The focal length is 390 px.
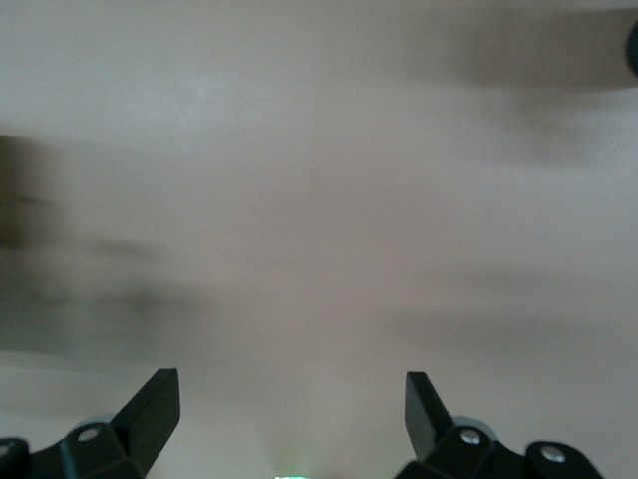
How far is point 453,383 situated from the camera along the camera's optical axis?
0.609m

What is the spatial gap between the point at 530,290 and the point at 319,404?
14.81 inches

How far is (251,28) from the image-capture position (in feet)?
1.737

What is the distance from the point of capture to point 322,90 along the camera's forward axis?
539 millimetres

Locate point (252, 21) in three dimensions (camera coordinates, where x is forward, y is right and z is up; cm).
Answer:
(52.8, -9.5, 30.2)

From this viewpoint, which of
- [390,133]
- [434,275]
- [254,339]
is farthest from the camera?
[254,339]

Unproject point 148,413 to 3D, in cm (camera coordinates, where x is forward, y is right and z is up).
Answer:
(12.2, -5.5, -5.5)

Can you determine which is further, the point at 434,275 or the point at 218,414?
the point at 218,414

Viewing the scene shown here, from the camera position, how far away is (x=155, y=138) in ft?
1.864

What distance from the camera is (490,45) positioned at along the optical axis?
51.2 cm

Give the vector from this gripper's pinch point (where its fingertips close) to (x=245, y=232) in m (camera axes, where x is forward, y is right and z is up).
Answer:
(0.422, -0.104, 0.073)

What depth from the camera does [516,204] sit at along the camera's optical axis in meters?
0.549

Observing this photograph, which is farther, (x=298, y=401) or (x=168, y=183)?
(x=298, y=401)

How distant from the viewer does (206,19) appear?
0.531 metres

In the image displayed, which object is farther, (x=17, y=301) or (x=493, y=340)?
(x=17, y=301)

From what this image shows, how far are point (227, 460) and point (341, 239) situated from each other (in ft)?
1.442

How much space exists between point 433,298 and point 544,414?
0.874 ft

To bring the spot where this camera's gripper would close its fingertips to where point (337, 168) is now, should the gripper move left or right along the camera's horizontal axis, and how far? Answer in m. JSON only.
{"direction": "right", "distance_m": 0.034}

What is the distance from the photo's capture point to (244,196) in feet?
1.889

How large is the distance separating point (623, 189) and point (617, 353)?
0.820 feet

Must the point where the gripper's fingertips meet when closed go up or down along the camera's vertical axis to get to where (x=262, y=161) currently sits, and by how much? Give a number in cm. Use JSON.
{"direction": "up", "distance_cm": 17.6}

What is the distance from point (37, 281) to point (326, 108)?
54.4cm

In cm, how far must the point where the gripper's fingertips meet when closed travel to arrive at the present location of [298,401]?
51.5

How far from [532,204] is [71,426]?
847 millimetres

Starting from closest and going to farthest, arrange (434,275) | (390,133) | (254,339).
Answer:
1. (390,133)
2. (434,275)
3. (254,339)

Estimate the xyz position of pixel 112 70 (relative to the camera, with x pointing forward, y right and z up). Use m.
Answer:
(0.554, -0.303, 0.247)

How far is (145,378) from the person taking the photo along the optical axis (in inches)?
25.51
